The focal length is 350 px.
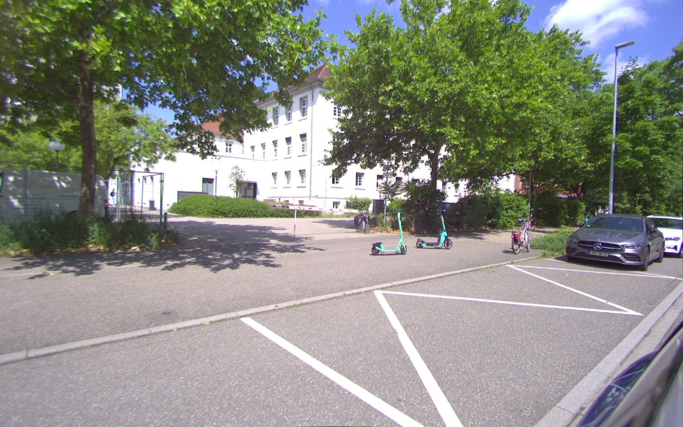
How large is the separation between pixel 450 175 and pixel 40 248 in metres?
29.4

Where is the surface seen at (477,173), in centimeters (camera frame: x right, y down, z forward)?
(1093, -270, 2746)

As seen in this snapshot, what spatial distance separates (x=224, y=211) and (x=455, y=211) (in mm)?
14182

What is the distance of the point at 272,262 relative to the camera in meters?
7.64

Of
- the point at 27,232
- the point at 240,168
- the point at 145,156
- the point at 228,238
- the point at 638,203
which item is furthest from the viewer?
the point at 240,168

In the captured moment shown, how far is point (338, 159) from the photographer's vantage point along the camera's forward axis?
19769 mm

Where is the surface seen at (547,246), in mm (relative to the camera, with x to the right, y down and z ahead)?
(7450, 1265, 12514)

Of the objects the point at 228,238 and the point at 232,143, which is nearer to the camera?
the point at 228,238

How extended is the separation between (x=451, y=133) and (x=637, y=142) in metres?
11.1

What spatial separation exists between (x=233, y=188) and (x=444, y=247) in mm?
27400

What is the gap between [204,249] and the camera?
8964mm

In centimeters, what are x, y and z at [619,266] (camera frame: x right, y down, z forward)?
(759, 148, 947)

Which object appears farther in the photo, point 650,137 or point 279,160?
point 279,160

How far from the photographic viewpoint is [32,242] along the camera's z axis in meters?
7.43

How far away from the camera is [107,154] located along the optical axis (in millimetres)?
19689

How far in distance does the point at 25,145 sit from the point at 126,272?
20811 mm

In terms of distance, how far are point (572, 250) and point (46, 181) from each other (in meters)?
15.8

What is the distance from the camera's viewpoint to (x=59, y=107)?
37.0 feet

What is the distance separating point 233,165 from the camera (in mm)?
30174

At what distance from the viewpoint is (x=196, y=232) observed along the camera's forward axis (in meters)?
12.2

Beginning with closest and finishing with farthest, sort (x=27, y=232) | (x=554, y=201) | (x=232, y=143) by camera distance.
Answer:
(x=27, y=232), (x=554, y=201), (x=232, y=143)

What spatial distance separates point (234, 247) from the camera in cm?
937

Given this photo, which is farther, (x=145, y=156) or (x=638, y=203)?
(x=145, y=156)
